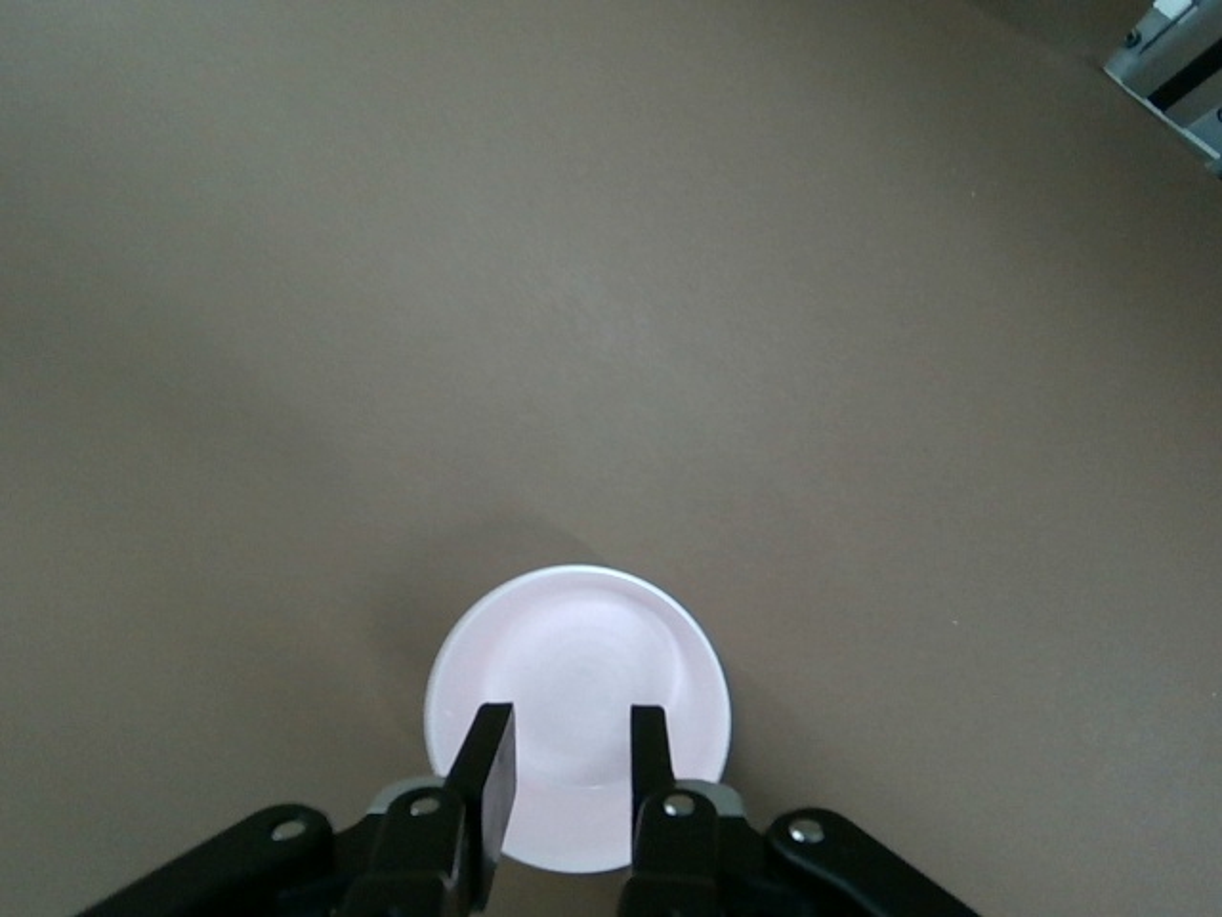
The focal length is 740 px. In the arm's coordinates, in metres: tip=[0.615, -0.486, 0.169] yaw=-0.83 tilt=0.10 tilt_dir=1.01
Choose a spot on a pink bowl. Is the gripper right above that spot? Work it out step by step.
Pink bowl: pixel (573, 640)
Where the gripper would land: (605, 610)
Error right in the image ≈ -0.015 m
Error up in the image ≈ -0.015 m
Image right, in the arm's axes = (cos(yaw), sin(yaw)) = (cos(-0.83), sin(-0.83)) = (0.675, -0.738)
Image up, in the arm's axes = (-sin(yaw), cos(yaw)) = (0.738, 0.675)
Move = error right × image right + error up × image up = -0.015 × (0.675, -0.738) + (-0.015) × (0.738, 0.675) = (-0.021, 0.001) m
Goal = tip + move = (0.615, -0.486) + (-0.021, 0.001) = (0.594, -0.485) m
Length of the move = √((-0.021)² + 0.001²) = 0.021 m
Lined up (within 0.02 m)? 0.021 ≥ 0.02, so no
